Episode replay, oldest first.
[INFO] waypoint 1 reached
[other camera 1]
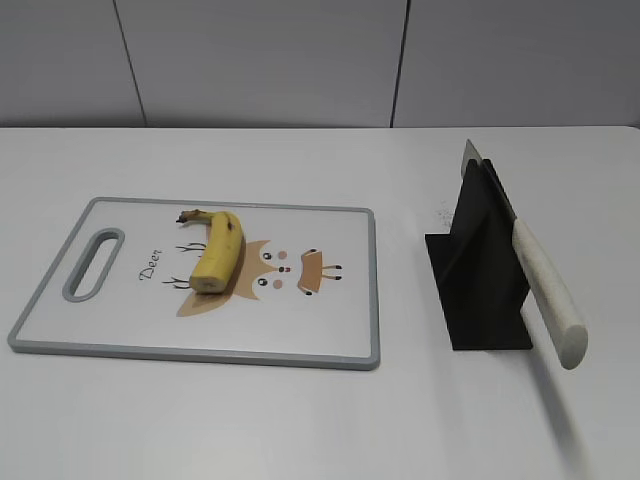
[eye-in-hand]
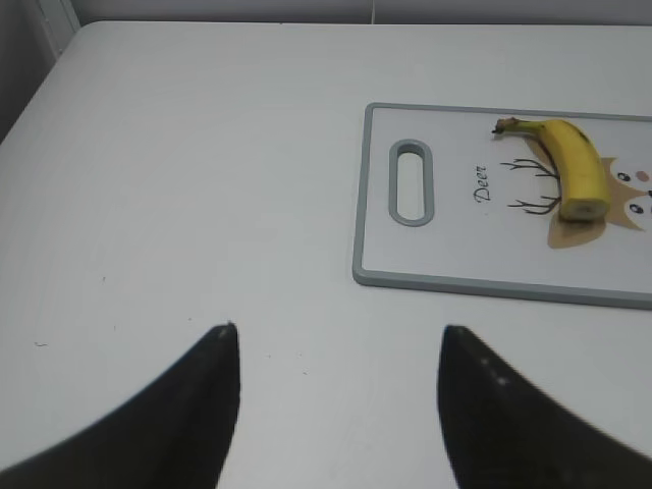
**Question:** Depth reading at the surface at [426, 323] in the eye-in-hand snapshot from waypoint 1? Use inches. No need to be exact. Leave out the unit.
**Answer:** 15

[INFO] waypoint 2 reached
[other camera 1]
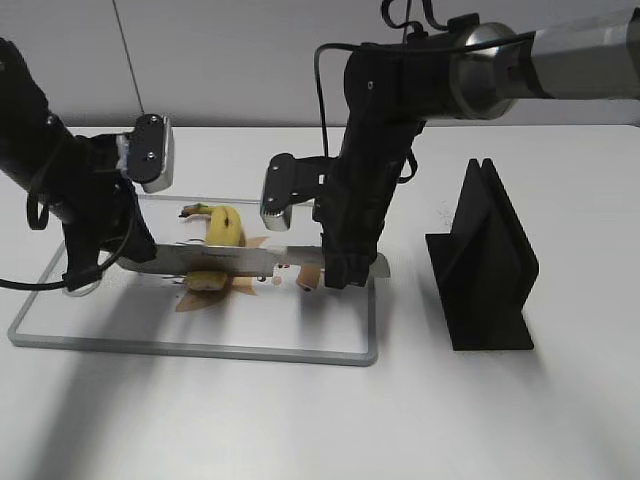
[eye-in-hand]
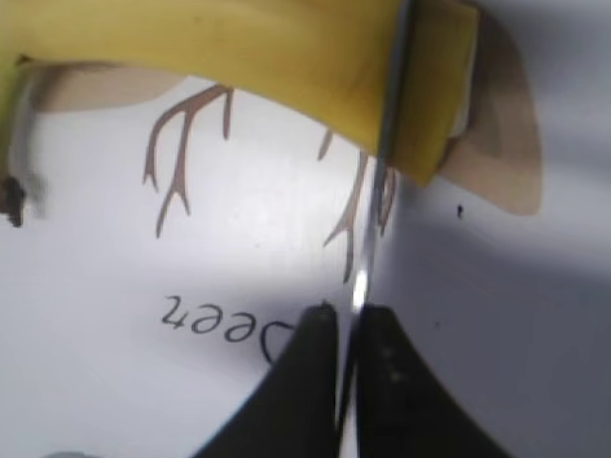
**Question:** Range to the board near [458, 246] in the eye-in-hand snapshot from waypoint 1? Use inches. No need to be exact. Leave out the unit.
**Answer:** 16

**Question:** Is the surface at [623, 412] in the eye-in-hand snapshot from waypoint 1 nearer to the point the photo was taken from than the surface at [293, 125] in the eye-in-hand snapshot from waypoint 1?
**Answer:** Yes

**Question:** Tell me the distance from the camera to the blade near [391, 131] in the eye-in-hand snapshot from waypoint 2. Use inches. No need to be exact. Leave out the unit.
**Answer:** 5

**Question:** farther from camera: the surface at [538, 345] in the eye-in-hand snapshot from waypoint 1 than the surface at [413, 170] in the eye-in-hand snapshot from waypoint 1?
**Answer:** No

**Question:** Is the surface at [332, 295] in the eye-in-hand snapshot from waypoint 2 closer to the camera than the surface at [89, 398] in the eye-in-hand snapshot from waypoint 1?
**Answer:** Yes

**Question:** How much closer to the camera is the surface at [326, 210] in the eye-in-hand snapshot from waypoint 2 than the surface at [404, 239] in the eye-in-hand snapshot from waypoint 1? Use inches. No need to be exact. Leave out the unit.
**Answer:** 10

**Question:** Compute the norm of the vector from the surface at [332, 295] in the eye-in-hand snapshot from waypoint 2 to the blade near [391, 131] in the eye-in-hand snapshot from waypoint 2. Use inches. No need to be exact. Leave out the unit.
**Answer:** 2

